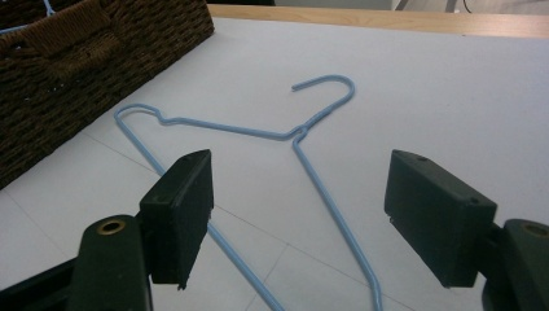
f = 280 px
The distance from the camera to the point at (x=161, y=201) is 0.07 m.
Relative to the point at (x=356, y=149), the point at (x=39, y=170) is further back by 0.07 m.
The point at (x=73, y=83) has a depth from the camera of 0.31 m.
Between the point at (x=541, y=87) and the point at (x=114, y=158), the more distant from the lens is the point at (x=114, y=158).
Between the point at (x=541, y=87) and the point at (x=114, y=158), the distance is 0.39 m.
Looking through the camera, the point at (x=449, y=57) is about 0.29 m away.
